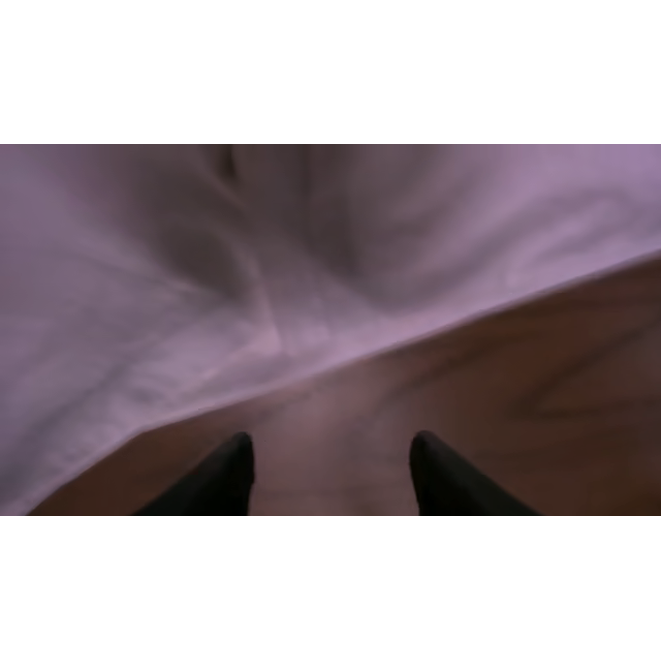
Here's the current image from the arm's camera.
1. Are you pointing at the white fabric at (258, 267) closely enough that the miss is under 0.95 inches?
no
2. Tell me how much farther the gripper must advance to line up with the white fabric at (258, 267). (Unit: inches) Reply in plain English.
Still 2.5 inches.
